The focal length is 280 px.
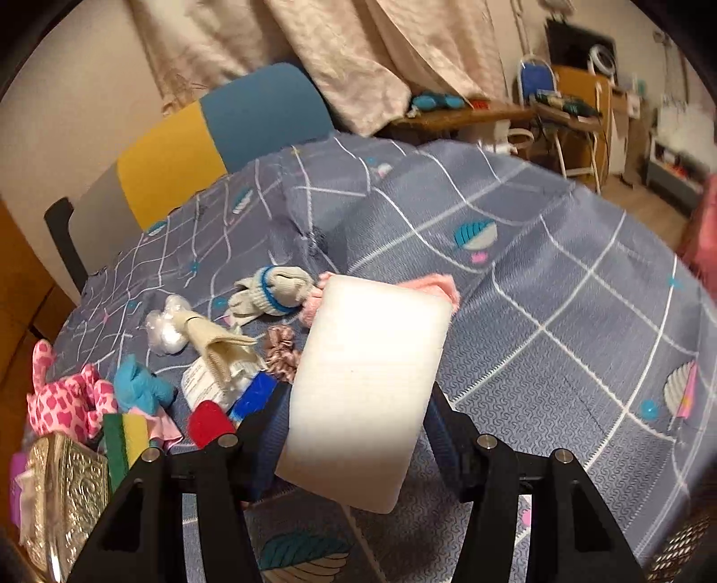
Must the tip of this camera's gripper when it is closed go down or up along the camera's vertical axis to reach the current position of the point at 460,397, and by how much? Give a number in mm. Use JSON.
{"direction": "down", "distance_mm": 23}

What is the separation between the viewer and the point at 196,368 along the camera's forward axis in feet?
0.764

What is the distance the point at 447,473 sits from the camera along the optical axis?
0.236 feet

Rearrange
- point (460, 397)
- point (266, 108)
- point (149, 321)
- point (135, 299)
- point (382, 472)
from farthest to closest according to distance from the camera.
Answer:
point (266, 108) > point (135, 299) > point (149, 321) > point (460, 397) > point (382, 472)

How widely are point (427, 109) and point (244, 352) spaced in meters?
0.918

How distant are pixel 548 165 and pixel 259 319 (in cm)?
173.2

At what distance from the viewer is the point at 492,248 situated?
264 millimetres

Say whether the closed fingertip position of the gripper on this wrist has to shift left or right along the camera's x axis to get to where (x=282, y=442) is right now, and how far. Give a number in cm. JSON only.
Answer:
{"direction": "left", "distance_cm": 2.8}

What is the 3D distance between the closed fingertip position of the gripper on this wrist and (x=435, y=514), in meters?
0.098

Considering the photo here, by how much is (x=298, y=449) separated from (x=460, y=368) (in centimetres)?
14.2

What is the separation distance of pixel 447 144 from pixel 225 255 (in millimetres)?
420

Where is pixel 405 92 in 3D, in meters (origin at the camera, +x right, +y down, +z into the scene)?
(0.168, -0.750, 0.702)

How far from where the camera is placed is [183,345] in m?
0.294

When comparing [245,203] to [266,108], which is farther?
[266,108]

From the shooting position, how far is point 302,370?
0.355ft

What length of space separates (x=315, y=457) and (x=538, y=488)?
80 millimetres

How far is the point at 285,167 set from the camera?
0.482m

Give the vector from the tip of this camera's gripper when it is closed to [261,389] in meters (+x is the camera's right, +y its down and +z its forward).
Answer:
(-0.074, 0.021, 0.068)

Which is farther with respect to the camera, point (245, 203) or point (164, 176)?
point (164, 176)

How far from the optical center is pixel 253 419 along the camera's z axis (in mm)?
87

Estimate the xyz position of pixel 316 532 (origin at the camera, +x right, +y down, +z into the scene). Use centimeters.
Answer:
(-2.6, 14.4, 13.9)

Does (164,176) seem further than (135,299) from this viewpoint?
Yes

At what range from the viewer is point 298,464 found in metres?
0.095

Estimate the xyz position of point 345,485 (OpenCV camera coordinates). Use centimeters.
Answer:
(-0.4, 6.8, 9.3)

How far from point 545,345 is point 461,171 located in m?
0.276

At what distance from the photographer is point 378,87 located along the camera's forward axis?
0.688 meters

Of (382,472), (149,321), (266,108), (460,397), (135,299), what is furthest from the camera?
(266,108)
